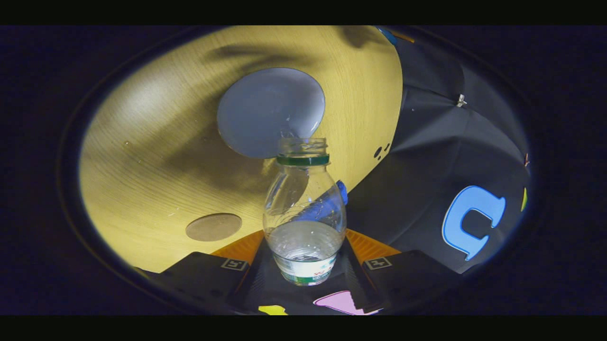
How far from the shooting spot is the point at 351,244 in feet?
0.348

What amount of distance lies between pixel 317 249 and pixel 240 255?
0.054 m

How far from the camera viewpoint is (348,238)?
0.381 feet

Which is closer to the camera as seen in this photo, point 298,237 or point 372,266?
point 372,266

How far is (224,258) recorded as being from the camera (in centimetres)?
7.8

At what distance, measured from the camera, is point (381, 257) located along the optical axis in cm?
7.6

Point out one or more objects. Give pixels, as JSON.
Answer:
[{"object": "teacup", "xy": [270, 112]}, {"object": "coaster", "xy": [213, 227]}, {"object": "water bottle", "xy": [304, 203]}]

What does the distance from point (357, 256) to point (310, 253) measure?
0.106 ft

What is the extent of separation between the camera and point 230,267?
2.75 inches

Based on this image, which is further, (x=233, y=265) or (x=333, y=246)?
(x=333, y=246)

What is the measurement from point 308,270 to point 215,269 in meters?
0.072

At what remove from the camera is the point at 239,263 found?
7.6cm

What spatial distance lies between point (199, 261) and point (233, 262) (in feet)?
0.072

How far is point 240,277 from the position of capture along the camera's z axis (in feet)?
0.207

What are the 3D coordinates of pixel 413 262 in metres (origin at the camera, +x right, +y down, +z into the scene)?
(0.068, 0.052, 0.063)

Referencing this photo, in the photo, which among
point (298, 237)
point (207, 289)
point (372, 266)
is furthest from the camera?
point (298, 237)

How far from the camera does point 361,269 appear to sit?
7.4cm

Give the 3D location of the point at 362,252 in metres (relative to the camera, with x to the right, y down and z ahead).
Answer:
(0.043, 0.052, 0.093)
